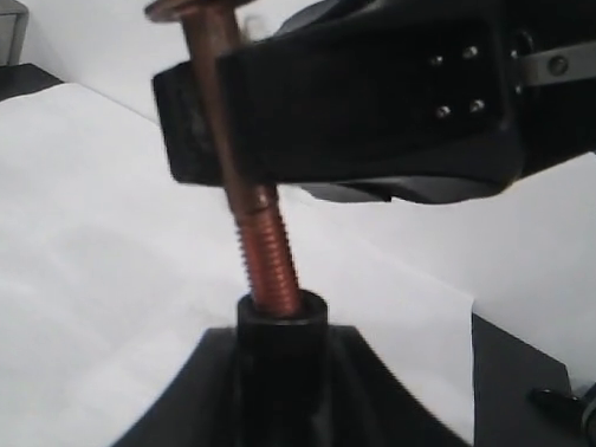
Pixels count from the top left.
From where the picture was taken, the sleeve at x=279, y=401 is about 103 millimetres away.
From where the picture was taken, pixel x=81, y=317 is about 431 millimetres away.
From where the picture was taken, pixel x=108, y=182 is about 578 millimetres away.
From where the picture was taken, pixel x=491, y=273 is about 656 millimetres away.
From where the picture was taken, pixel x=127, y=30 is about 670 millimetres away.
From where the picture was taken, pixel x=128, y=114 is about 716 millimetres away.
